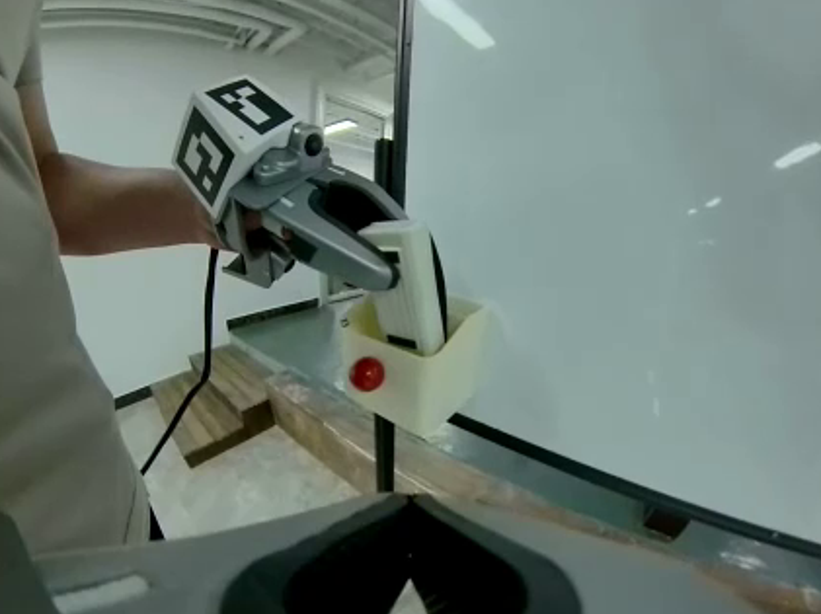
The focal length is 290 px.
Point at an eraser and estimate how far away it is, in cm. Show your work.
Location: (414, 305)
Edge pixels: (397, 222), (415, 349)
Span in pixels = sqrt((415 - 397)^2 + (349 - 222)^2) = 128 px
True span: about 9.7 cm
Distance from the camera = focal length * true span / span in pixels = 290 * 9.7 / 128 = 22.0 cm
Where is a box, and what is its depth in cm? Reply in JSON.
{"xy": [445, 375], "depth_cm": 24.4}
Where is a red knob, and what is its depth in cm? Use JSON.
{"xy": [367, 375], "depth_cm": 24.3}
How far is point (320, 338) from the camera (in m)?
2.021
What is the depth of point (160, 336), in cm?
166.1
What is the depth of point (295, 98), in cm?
189.9
